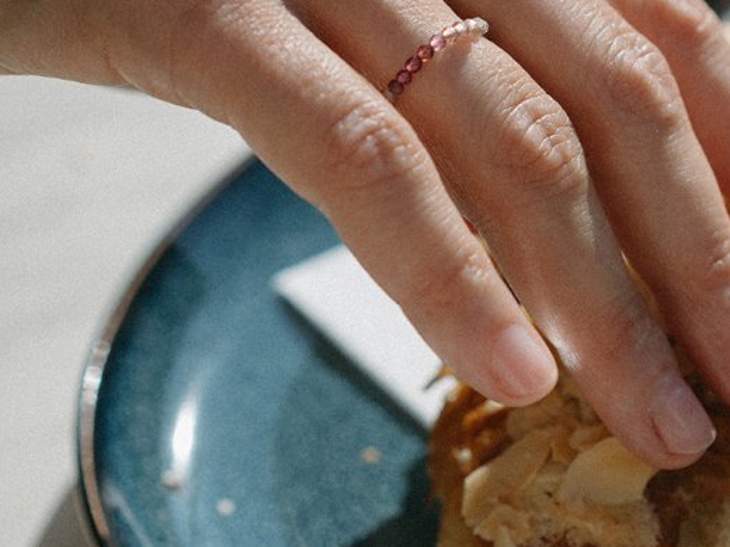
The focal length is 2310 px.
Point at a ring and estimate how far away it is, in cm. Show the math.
Position in the image: (433, 51)
Endpoints: (382, 90), (480, 16)
Span in pixels = √((480 - 382)² + (90 - 16)²) = 123 px
Real span ≈ 2.0 cm
Depth = focal length × real span / span in pixels = 2310 × 2.0 / 123 = 37.6 cm
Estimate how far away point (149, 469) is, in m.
0.417
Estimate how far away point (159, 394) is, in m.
0.434
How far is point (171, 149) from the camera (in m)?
0.536
